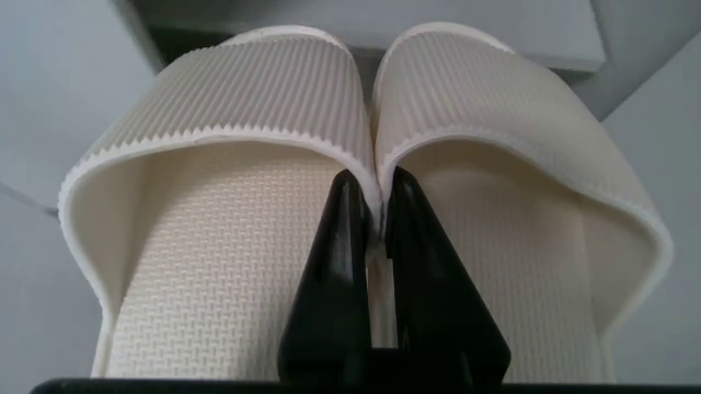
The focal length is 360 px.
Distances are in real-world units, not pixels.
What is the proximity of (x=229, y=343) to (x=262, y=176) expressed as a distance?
0.059 meters

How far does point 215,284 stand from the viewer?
0.405 ft

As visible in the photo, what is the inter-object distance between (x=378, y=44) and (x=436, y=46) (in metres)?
0.100

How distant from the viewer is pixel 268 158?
13.7cm

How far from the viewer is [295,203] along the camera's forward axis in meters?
0.131

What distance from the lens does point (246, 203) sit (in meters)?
0.133

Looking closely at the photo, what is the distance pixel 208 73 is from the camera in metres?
0.132

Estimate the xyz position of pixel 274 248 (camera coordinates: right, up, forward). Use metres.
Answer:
(-0.027, -0.019, 0.127)

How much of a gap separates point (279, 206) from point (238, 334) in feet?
0.149

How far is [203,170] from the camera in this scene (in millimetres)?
140

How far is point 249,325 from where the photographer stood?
0.384 feet

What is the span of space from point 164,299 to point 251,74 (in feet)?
0.277

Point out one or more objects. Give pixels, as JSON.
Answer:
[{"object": "slippers", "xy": [242, 142]}]

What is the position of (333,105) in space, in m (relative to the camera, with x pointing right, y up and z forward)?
(-0.006, 0.030, 0.121)

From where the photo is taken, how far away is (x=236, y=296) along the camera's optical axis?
12.2 cm
